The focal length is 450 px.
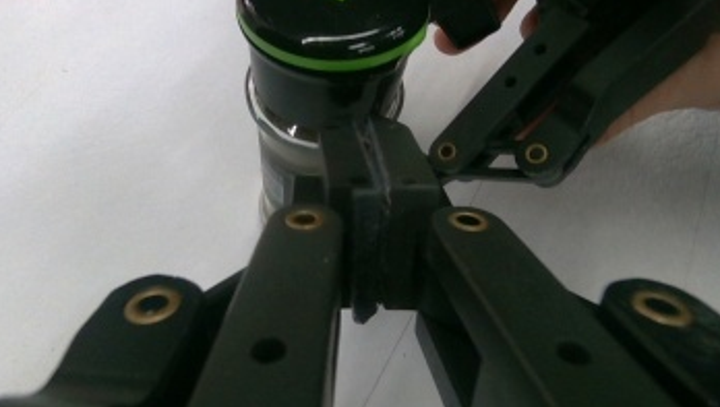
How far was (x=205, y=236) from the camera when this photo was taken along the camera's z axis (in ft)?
0.572

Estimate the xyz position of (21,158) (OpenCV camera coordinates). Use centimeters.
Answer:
(-14.2, -1.9, 17.8)

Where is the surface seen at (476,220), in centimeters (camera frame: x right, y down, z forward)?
(2.1, 0.3, 8.3)

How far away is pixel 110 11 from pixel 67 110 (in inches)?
2.56

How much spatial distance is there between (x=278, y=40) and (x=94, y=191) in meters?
0.133

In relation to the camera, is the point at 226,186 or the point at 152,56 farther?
the point at 152,56

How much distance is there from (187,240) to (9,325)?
2.60 inches

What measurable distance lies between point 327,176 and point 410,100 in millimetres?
143

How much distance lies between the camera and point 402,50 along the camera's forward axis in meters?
0.091

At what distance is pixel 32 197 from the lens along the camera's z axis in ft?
0.561

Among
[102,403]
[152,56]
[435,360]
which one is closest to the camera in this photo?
[102,403]

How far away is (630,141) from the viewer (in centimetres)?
22.7

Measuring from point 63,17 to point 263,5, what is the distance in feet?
0.630

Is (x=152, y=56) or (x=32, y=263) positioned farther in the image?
(x=152, y=56)

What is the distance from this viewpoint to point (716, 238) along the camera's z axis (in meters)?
0.208

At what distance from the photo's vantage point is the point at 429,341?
0.294 feet

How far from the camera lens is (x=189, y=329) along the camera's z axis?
0.060 metres

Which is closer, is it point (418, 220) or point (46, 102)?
point (418, 220)

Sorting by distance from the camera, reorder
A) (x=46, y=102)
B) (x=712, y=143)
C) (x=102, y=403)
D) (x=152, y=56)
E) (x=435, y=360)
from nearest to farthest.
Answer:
(x=102, y=403), (x=435, y=360), (x=46, y=102), (x=152, y=56), (x=712, y=143)

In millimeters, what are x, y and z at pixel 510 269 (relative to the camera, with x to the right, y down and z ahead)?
(23, 10, 70)

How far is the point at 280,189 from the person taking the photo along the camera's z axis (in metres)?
0.127

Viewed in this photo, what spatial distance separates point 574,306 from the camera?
63mm

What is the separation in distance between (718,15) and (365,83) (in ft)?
0.259
